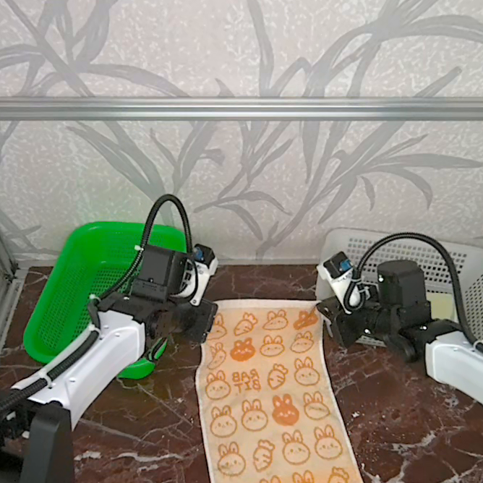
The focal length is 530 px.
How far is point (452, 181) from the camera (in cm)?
112.6
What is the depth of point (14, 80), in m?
0.943
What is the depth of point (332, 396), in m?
1.010
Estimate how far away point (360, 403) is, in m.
1.011
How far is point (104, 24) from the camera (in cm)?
87.5
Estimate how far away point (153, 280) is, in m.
0.728
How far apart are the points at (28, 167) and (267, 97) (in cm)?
50.0
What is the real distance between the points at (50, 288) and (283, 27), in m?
0.649
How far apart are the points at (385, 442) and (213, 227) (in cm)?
58.5
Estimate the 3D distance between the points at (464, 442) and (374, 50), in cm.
71.0
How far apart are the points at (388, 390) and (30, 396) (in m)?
0.720
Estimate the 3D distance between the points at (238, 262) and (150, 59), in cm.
50.4
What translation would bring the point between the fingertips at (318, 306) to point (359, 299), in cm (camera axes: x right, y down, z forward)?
4.9, -0.9, -10.9
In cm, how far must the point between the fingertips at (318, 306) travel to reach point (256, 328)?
12.1
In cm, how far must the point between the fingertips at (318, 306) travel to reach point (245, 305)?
13.0
